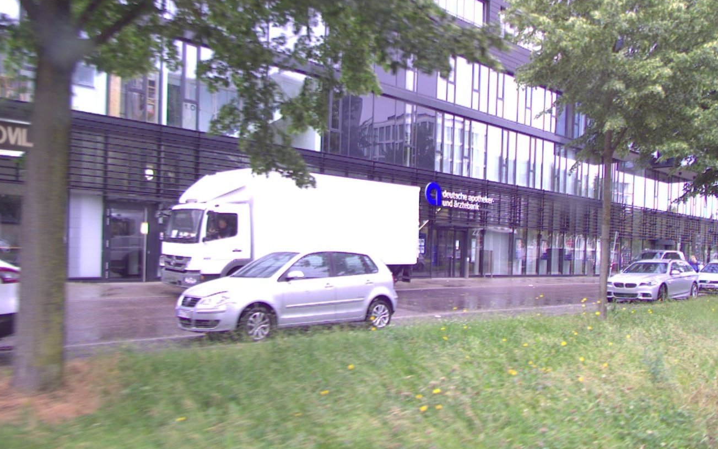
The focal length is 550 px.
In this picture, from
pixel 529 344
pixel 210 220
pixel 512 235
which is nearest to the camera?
pixel 529 344

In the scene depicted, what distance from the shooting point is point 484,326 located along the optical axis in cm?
900

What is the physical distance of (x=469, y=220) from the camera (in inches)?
1108

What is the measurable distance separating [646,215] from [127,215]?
35.9 metres

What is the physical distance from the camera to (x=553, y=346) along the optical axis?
22.2 ft

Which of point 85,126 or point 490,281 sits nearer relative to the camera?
point 85,126

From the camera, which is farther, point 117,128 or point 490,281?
point 490,281

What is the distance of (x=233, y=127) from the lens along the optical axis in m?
7.07

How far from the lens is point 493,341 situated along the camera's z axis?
7556mm

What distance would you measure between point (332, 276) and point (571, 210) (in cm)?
2647

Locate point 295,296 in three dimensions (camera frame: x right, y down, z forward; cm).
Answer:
(-99, 109, 860)

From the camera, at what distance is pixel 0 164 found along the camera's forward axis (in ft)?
52.7

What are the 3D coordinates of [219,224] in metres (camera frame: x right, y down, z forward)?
(-3.65, 0.02, 14.56)

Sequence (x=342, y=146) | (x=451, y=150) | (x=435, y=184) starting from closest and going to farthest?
(x=342, y=146), (x=435, y=184), (x=451, y=150)

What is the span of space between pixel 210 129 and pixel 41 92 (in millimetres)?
2387

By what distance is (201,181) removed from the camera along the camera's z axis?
15.7 metres

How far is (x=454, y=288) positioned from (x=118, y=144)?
1248 cm

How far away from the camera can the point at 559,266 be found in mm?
33959

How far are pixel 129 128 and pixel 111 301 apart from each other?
6.97m

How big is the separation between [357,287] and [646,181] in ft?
125

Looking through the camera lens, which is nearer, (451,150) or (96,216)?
(96,216)

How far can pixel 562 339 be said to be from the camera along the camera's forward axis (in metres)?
7.22

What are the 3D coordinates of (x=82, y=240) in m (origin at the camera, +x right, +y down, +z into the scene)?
(-8.46, 0.48, 17.25)
